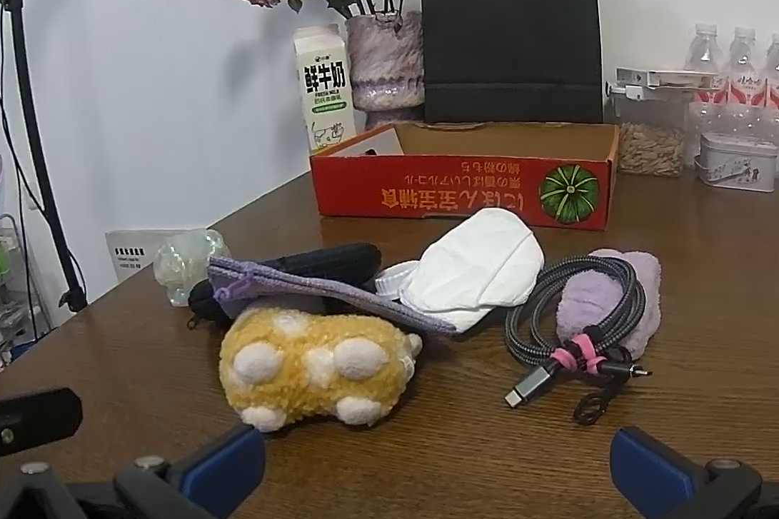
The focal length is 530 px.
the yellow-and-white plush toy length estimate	10cm.
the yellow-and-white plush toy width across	5cm.
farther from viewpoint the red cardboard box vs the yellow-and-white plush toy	The red cardboard box.
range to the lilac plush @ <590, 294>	31cm.
